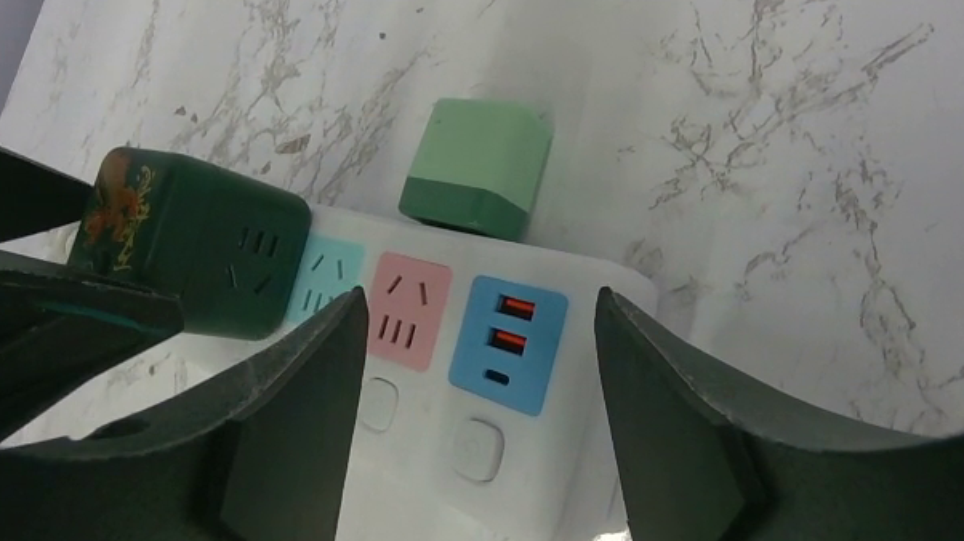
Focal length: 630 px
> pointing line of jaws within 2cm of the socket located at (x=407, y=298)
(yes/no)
no
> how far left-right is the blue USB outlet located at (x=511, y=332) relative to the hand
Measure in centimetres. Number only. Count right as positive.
0.8
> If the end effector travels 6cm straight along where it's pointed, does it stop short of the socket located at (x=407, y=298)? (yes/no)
no
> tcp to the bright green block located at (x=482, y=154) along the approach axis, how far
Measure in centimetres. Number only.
7.0
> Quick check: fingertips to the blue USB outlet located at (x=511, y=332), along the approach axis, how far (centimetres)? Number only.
1.1
